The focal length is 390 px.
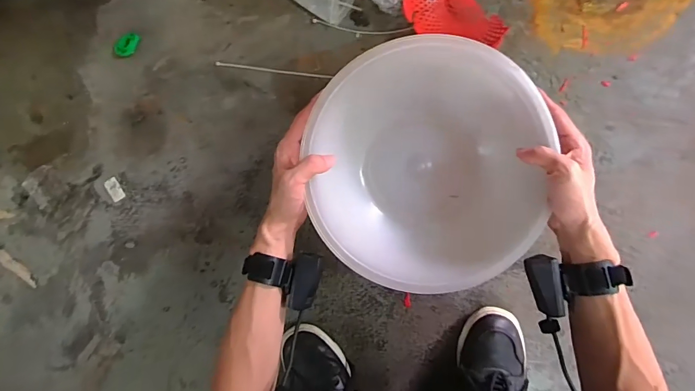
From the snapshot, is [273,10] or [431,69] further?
[273,10]

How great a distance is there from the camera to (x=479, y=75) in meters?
0.466

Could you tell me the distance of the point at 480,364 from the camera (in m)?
0.599

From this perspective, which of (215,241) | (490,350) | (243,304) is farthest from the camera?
(215,241)

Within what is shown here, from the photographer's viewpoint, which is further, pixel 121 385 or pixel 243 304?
pixel 121 385

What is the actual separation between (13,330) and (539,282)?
3.019 feet

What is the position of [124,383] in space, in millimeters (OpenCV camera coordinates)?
(-415, 350, 720)

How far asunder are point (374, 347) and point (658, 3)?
0.684m

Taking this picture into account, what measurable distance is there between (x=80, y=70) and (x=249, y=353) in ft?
1.878

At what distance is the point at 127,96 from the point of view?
656 millimetres

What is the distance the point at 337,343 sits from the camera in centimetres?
66.7

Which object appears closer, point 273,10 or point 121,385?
point 273,10

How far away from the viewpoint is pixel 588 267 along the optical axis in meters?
0.425

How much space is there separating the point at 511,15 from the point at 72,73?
736mm

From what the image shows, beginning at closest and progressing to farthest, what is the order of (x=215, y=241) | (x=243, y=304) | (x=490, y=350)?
(x=243, y=304) → (x=490, y=350) → (x=215, y=241)

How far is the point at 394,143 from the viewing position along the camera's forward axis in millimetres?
550

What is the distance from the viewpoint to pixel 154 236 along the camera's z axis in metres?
0.675

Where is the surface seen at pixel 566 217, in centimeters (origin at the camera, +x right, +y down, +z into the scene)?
(24.5, 2.4, 43.3)

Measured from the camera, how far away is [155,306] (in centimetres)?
69.0

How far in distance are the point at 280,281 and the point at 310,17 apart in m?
0.413

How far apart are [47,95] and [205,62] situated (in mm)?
296

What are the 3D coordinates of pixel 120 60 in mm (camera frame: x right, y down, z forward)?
(-382, -228, 651)

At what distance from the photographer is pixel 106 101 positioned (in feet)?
2.174
